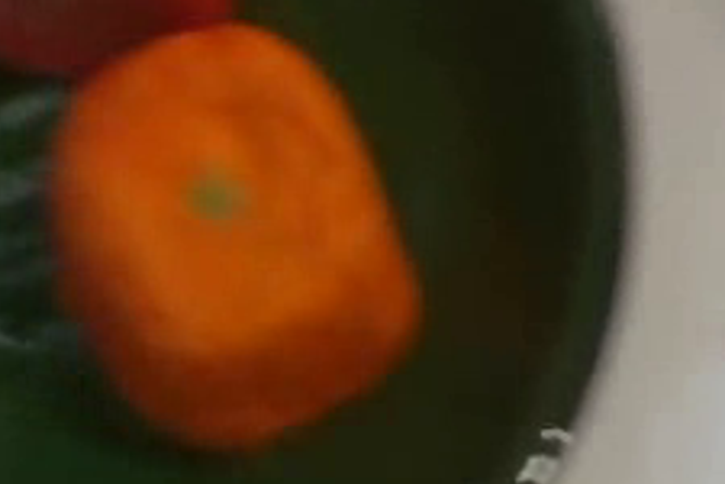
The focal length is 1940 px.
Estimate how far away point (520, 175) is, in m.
0.34
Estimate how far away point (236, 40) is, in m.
0.31
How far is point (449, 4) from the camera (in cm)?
35.4
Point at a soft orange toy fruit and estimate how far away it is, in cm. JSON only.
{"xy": [240, 269], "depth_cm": 30.3}
